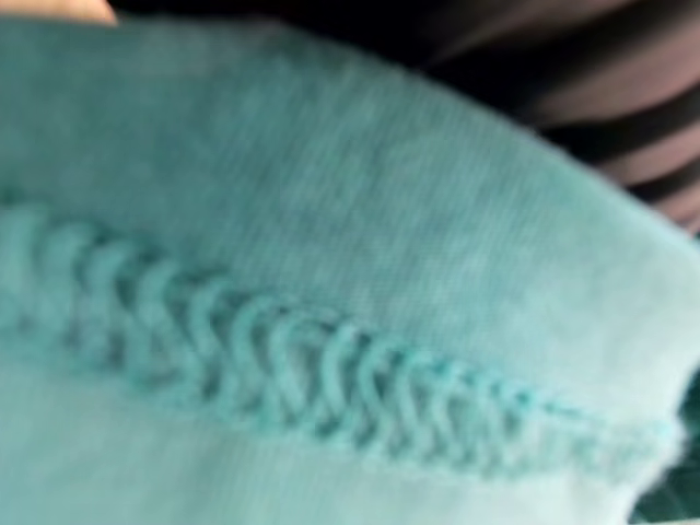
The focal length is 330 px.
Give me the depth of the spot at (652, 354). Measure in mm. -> That's 66 mm.
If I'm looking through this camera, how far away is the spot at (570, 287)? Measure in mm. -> Estimated at 60 mm.
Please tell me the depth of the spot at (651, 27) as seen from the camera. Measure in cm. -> Estimated at 7.3 cm.
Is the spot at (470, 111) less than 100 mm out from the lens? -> Yes
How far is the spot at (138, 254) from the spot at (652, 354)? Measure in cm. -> Around 9.3 cm, point to point.
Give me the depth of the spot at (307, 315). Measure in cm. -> Depth: 5.0 cm.
